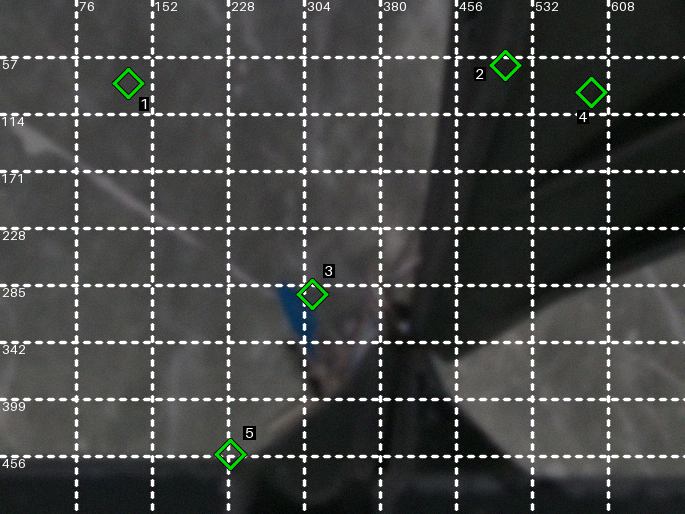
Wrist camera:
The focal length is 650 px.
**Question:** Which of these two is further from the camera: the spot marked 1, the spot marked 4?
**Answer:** spot marked 1

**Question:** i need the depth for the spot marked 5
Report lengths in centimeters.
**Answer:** 30.2

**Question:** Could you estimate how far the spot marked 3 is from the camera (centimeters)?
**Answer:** 30.7

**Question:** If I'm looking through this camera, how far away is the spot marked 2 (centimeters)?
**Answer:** 9.4

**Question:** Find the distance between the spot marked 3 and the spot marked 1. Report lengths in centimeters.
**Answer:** 12.6

